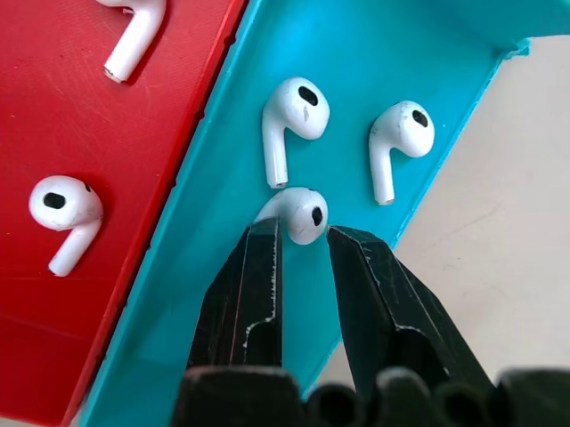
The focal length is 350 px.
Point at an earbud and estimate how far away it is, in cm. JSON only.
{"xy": [64, 204], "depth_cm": 9.2}
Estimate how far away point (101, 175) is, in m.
0.102
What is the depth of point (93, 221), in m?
0.100
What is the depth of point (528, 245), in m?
0.133
